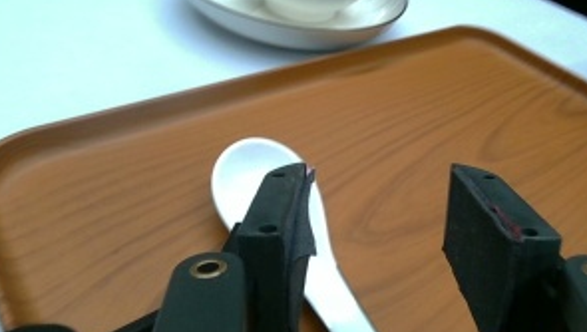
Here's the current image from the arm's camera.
**Question:** Give the pixel coordinates of the spoon.
**Answer:** x=243, y=173

